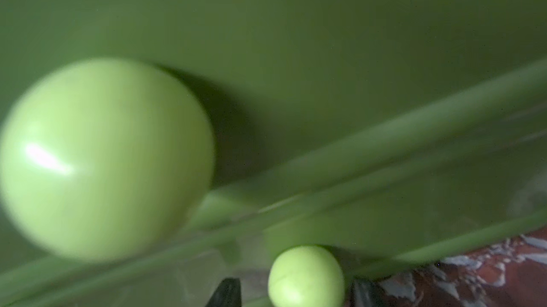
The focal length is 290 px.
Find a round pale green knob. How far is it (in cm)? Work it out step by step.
Position in the image: (307, 284)
Edge pixels: (268, 288), (344, 288)
Size in pixels = 344 - 268 = 76 px
Real size ≈ 2.3 cm
Depth = focal length × real size / size in pixels = 290 × 2.3 / 76 = 8.8 cm
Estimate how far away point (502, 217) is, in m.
0.10
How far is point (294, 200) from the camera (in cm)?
6.7
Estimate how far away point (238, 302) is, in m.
0.09
